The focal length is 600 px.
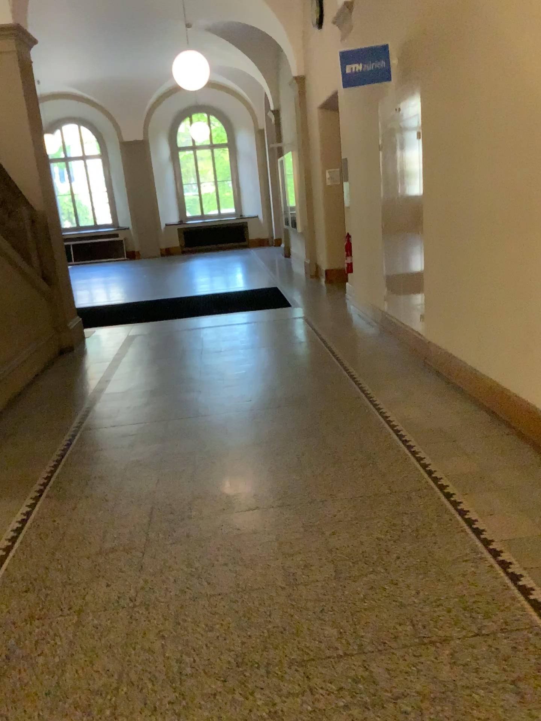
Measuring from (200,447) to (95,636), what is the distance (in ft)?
5.32

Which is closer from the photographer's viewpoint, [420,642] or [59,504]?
[420,642]

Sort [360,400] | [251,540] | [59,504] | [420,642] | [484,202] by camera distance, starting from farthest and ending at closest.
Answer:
[360,400]
[484,202]
[59,504]
[251,540]
[420,642]

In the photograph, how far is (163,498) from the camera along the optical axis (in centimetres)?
310

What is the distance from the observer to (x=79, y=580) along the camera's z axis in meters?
2.47

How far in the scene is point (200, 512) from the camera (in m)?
2.93

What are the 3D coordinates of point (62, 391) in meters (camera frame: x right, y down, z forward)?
(-1.72, 0.32, 5.00)

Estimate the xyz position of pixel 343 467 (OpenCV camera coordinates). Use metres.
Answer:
(0.40, 0.62, 3.26)

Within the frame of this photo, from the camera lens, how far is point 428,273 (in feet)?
15.4

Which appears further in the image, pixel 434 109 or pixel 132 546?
pixel 434 109

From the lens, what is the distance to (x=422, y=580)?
228cm

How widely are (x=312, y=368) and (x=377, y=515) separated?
2.32 meters

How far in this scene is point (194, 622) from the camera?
2.17 metres

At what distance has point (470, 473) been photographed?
10.0 feet

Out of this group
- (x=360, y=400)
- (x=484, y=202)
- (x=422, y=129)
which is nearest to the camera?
(x=484, y=202)

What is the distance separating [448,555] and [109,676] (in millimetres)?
1344

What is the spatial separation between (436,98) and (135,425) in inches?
122

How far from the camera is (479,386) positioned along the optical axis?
3.90 m

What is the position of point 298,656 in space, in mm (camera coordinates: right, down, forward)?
(96, 995, 1968)

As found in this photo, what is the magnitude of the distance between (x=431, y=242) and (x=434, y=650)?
330 cm

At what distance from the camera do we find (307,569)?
7.94 ft

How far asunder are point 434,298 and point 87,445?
2.77 meters

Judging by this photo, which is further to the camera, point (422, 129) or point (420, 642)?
point (422, 129)
